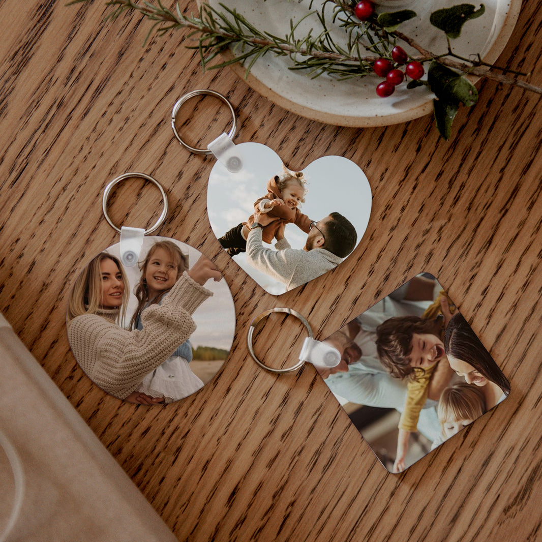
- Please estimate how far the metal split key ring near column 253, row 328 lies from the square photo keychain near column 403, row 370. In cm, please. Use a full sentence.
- The distance of the metal split key ring near column 253, row 328 from the square photo keychain near column 403, row 370 is about 5.5 cm.
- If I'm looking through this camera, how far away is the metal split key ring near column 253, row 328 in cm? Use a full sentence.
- The metal split key ring near column 253, row 328 is at a depth of 26.7 cm.
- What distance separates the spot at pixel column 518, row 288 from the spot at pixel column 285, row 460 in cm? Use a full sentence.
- Between the spot at pixel column 518, row 288 and the spot at pixel column 285, row 460, the distance is 10.4 cm.
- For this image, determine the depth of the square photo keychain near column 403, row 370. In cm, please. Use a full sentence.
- Seen from the camera, the square photo keychain near column 403, row 370 lies at a depth of 26.4 cm.
